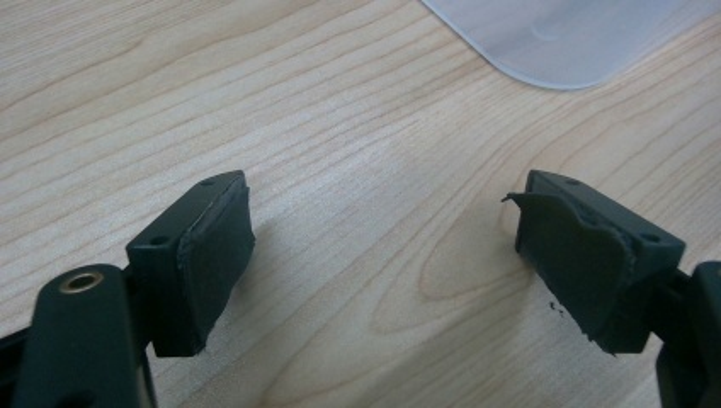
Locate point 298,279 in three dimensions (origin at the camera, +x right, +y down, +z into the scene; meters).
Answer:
(-0.017, 0.021, 0.101)

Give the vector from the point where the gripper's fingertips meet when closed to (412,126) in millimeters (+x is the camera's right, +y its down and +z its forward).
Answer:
(7, -28, 10)

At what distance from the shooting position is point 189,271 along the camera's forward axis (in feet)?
0.211

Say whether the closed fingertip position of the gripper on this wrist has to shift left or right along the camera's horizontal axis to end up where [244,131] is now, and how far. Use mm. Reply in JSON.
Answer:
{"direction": "left", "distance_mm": 48}

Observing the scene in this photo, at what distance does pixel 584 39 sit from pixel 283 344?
15.2cm

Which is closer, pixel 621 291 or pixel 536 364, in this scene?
pixel 621 291

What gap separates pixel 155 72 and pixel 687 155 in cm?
18.3

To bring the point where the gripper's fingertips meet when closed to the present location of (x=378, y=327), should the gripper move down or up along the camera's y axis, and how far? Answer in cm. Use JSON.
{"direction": "down", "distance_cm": 3.0}

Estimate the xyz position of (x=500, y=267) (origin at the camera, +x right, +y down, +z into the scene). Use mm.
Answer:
(39, 18, 104)

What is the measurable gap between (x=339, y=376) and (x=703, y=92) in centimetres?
15.9

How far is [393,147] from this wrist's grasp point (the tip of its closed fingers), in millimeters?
21

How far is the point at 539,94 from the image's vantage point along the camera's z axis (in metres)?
0.129

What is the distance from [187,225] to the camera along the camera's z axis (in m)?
0.068

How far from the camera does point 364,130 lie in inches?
4.75

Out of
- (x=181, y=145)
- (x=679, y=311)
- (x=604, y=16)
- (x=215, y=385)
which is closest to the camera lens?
(x=679, y=311)

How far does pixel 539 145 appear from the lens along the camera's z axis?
0.121 m

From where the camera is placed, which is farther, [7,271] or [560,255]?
[7,271]

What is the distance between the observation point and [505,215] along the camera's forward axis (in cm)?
11.0

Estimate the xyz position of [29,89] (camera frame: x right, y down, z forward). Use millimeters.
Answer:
(-112, -39, 124)

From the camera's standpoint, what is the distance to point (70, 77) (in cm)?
12.6

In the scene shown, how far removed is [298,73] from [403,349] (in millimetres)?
96

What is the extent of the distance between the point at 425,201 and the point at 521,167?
34mm

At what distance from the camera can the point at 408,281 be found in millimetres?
101

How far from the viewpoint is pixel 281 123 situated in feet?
0.396

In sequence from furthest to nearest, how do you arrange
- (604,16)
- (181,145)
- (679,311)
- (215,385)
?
(604,16), (181,145), (215,385), (679,311)

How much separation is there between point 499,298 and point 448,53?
8.8 centimetres

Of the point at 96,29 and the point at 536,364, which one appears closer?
the point at 536,364
